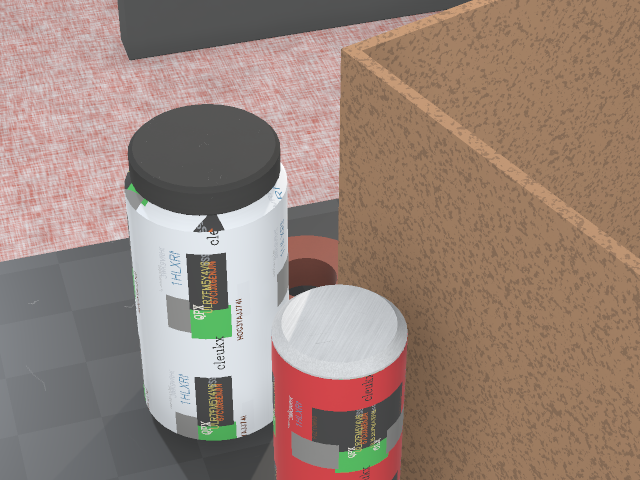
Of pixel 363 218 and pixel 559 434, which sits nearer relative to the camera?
pixel 559 434

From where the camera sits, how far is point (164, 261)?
647 mm

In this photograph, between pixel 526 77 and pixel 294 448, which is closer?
pixel 294 448

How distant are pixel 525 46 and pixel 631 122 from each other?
0.099 meters

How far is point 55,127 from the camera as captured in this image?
8.003 ft

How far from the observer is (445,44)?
602 mm

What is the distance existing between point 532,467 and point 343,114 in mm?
155

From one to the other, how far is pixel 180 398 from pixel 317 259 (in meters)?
0.132

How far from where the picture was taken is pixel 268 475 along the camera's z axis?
70.2 cm

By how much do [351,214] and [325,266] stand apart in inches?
6.98

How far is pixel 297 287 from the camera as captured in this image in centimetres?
80.6

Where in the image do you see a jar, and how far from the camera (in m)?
(207, 266), 0.644 m

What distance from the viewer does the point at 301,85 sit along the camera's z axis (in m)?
2.538

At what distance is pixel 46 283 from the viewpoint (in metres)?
0.808

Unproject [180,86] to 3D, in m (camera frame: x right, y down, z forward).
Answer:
(-0.234, -0.257, 2.534)

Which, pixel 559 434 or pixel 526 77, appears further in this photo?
pixel 526 77

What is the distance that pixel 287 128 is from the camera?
2.439 m

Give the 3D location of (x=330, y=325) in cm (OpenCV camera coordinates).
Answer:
(0.4, 3.3, 58.3)
